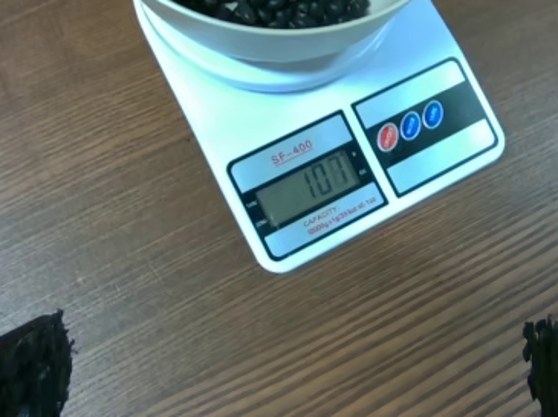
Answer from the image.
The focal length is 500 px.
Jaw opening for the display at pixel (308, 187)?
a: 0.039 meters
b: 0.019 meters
b
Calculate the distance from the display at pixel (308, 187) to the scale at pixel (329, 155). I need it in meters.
0.020 meters.
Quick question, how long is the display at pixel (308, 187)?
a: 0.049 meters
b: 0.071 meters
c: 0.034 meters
a
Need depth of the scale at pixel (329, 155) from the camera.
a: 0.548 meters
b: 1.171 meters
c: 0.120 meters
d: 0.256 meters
d
